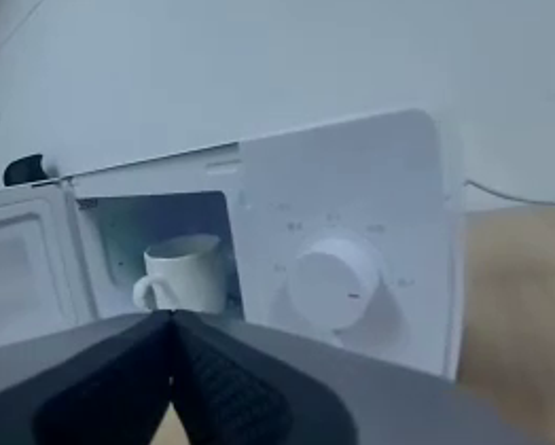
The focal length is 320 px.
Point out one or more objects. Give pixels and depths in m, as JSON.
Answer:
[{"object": "control panel", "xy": [337, 248], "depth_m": 0.143}, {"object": "cup", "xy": [183, 276], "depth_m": 0.358}]

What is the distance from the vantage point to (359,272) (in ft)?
0.46

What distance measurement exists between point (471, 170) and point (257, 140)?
0.82 meters

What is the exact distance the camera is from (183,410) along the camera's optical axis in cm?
10.5

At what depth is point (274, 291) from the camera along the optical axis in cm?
18.5

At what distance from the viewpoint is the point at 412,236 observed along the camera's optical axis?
0.14 meters

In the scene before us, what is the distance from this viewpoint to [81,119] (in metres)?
1.29

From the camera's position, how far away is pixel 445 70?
0.75 metres

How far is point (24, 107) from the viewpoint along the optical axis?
4.874ft

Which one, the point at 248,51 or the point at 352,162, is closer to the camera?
the point at 352,162

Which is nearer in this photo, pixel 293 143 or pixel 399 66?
pixel 293 143

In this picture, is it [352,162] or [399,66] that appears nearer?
[352,162]

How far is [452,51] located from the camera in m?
0.73

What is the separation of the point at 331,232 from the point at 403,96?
0.79 m

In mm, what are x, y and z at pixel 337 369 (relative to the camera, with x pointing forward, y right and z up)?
(84, 16, -37)

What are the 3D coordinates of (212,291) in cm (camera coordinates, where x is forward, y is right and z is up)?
(38.6, -7.5, -8.4)

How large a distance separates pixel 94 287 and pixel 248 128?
72.3 cm

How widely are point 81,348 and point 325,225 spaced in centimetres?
11.3
